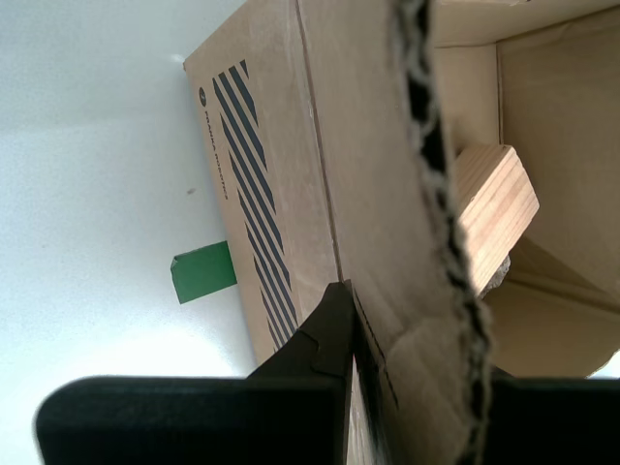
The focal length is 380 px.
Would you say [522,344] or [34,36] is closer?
[34,36]

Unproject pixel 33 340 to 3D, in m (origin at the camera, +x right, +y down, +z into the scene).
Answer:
(-0.131, 0.047, 0.172)

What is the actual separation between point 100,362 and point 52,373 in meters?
0.020

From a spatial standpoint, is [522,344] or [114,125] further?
[522,344]

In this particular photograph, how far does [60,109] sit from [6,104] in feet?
0.059

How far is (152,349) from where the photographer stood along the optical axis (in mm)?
200

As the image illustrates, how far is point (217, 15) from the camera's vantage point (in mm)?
184

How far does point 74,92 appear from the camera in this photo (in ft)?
0.532

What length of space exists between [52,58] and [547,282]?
34.0 centimetres

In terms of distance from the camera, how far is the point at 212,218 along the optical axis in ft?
0.666

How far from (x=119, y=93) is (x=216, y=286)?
10.6 cm

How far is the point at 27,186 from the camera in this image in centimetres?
16.0

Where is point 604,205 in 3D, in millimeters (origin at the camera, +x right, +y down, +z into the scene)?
(190, -21, 249)

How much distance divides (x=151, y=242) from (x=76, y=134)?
5.9 centimetres

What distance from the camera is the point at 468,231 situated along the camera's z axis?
0.773ft

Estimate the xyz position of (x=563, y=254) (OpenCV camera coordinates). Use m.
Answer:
(0.183, 0.012, 0.281)

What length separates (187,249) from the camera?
199 mm

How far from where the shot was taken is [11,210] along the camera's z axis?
15.9cm

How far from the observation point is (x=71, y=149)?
0.166m

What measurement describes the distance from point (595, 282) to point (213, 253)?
0.262 meters

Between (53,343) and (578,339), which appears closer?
(53,343)
